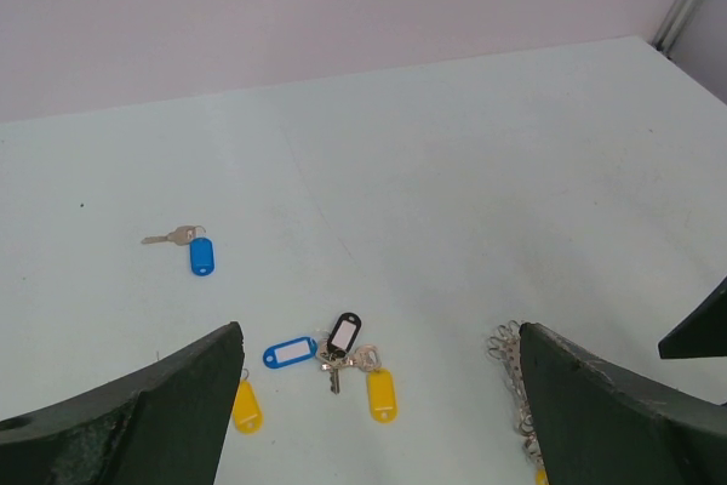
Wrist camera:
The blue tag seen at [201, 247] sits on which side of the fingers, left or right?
Left.
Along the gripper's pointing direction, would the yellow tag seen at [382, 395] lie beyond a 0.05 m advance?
Yes.
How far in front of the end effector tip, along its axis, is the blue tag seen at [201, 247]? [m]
0.245 m.
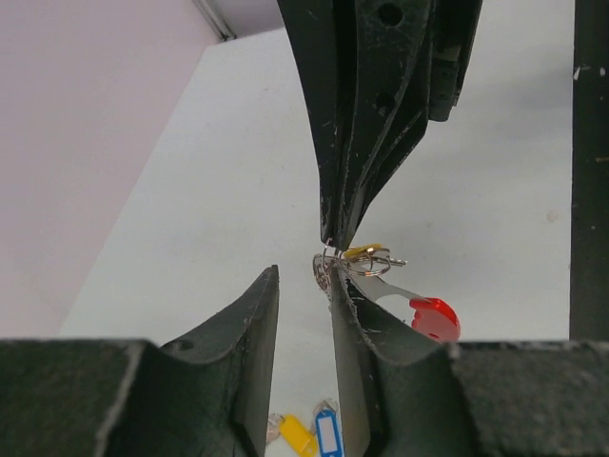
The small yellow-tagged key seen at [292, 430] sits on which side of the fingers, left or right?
Left.
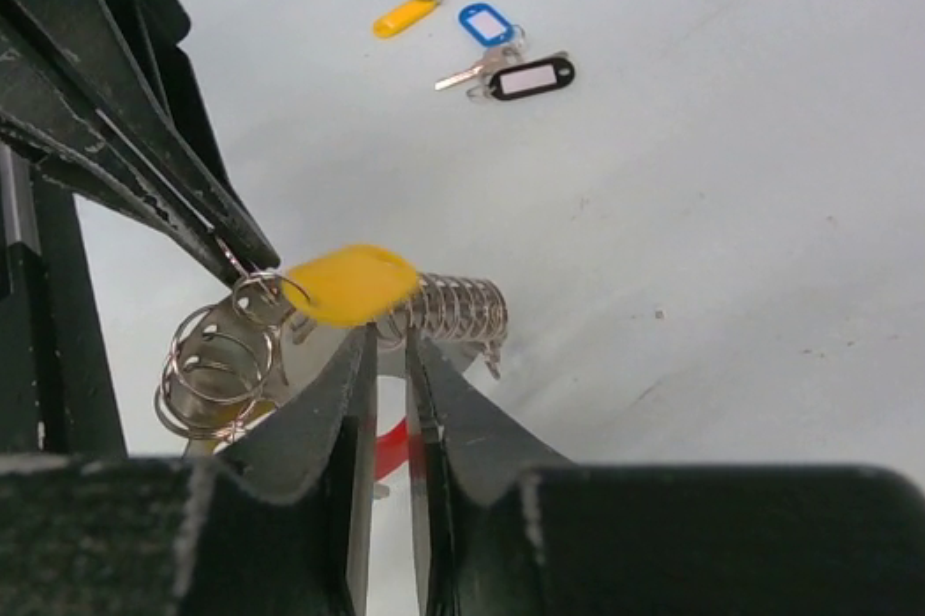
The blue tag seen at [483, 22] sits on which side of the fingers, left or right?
Right.
